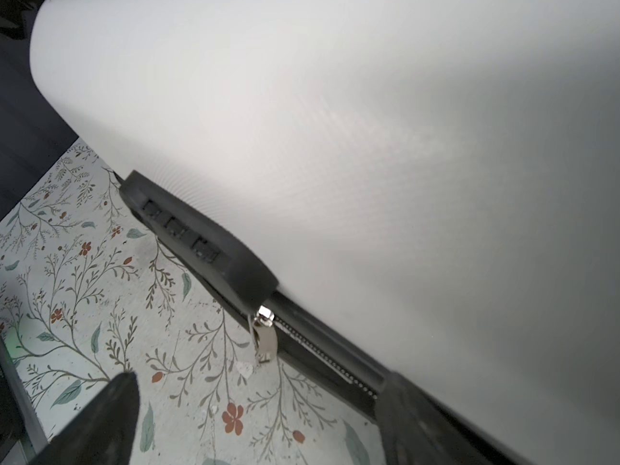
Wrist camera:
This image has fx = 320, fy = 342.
camera depth of the point at (105, 396) - 3.0 inches
the point at (204, 134) depth - 3.1 inches
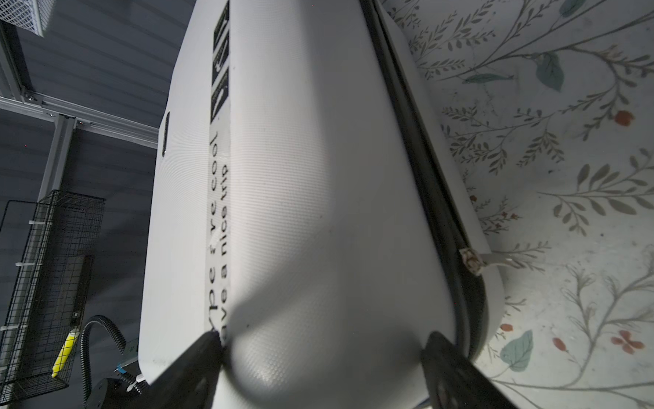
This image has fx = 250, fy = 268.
camera depth of the point at (217, 11) - 6.8 inches
the point at (338, 396) depth - 3.3 inches
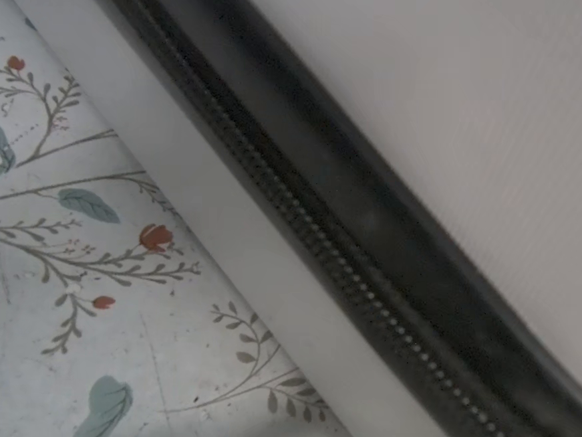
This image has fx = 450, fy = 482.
camera depth of the point at (305, 51) - 3.0 inches
the point at (121, 176) depth - 8.5 inches
